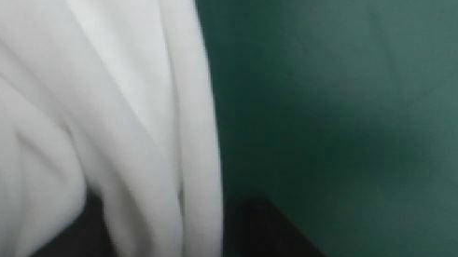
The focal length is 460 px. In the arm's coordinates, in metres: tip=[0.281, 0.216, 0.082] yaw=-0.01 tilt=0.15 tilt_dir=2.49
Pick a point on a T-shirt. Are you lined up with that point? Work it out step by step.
T-shirt: at (18, 95)
Spot straight below the gripper: (179, 231)
Error right in the picture ~ -0.039 m
Error up in the picture ~ 0.036 m
Picture right, in the arm's axes = (cos(yaw), sin(yaw)) = (cos(-0.01), sin(-0.01)) = (1.000, -0.010)
Picture up, in the arm's axes = (-sin(yaw), cos(yaw)) = (0.010, 1.000)
Move = error right * picture right + error up * picture up = -0.039 * (1.000, -0.010) + 0.036 * (0.010, 1.000) = (-0.039, 0.036) m
New position = tip + move = (0.281, 0.216) + (-0.039, 0.036) = (0.242, 0.252) m
Distance to move = sqrt((-0.039)**2 + 0.036**2) = 0.053 m
Lined up (within 0.02 m)? 0.053 >= 0.02, so no
